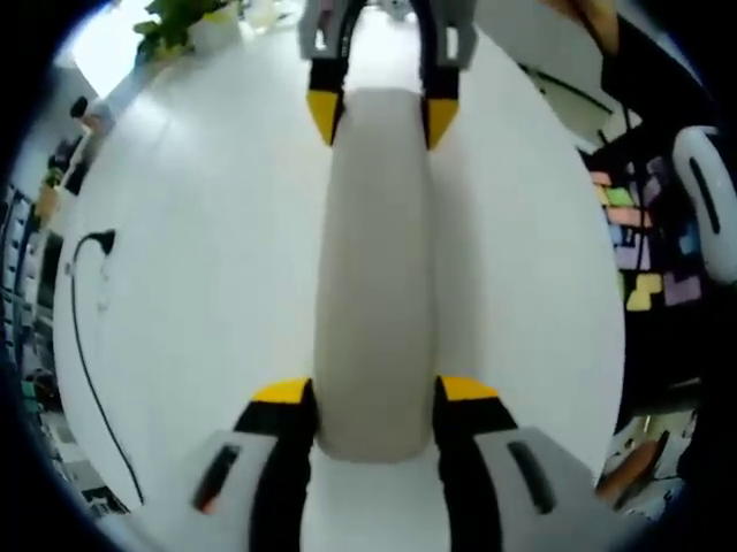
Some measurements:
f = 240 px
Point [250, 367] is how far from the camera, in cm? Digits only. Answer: 13.3
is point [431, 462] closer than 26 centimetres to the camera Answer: Yes.
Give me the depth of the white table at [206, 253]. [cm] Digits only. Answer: 15.5
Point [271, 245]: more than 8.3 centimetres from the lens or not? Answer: Yes.
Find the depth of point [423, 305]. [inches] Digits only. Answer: 4.0
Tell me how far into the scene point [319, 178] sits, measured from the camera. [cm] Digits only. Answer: 16.5
